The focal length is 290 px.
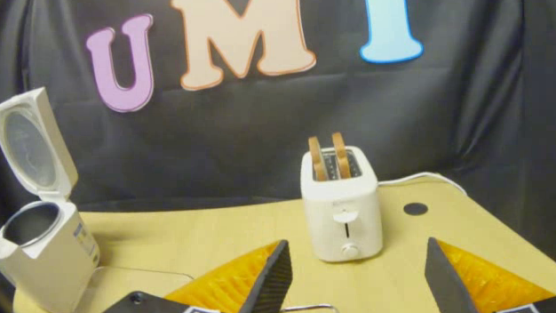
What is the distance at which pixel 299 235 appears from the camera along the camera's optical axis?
1.780 ft

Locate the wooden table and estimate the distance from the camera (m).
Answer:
(219, 229), 0.611 m

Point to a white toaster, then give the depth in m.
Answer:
[341,207], 0.391 m

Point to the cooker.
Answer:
[45, 248]

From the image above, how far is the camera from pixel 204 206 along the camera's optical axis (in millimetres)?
826

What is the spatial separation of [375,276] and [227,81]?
1.921 feet

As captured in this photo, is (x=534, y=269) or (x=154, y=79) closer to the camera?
(x=534, y=269)

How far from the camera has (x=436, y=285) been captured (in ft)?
0.35

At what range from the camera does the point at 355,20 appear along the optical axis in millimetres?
611

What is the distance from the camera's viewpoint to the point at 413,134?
2.149ft

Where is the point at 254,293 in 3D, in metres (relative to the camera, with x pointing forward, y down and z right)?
(0.100, 0.060, -0.013)

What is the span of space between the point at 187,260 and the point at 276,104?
1.506ft

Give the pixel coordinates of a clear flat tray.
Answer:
(136,287)

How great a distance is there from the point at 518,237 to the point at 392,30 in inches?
23.98

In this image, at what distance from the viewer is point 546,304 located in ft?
0.16

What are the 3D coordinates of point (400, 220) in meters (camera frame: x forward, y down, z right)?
(0.509, 0.150, 0.232)

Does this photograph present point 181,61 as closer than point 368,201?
No

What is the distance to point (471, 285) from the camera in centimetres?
8.3

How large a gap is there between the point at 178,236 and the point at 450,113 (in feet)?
2.48

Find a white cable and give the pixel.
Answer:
(446,180)

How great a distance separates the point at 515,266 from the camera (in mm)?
296

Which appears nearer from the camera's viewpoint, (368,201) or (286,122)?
(368,201)
